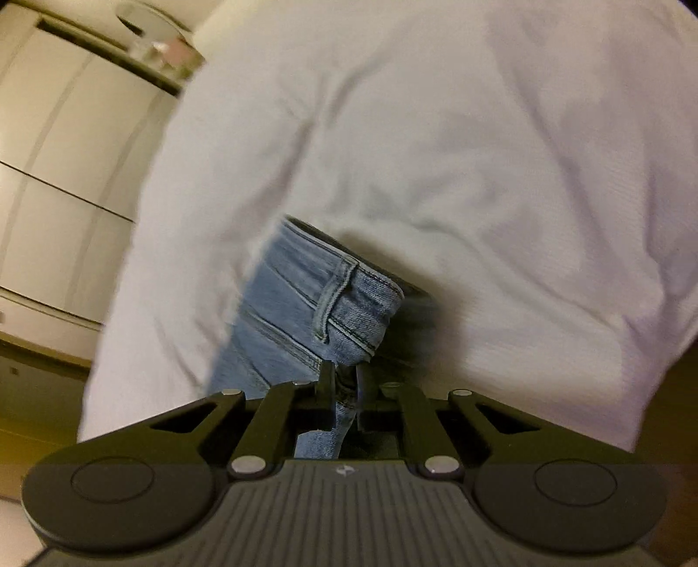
Looking at this photo, is the spot at column 145, row 445 or the spot at column 498, row 183 farther from where the picture was taken?
A. the spot at column 145, row 445
B. the spot at column 498, row 183
B
Which sits in front relative to the camera, the spot at column 433, row 331 or the spot at column 344, row 195?
A. the spot at column 344, row 195
B. the spot at column 433, row 331
B
What is the direct line distance between the spot at column 336, row 140 and the spot at column 319, row 73?
A. 32.3 cm
B. 19.0 cm
B
How far into the scene is the spot at column 438, row 264, counting from the camera?
A. 58.9 cm
B. 97.5 cm
C. 35.5 cm
D. 21.5 cm
D
I want to know how far the spot at column 319, row 73 is from the camera.
A. 40.4 cm
B. 18.7 cm
C. 4.0 cm
D. 8.6 cm
A
Depth reading at the spot at column 336, row 140?
A. 14.5 cm
B. 69.6 cm
C. 31.8 cm
C
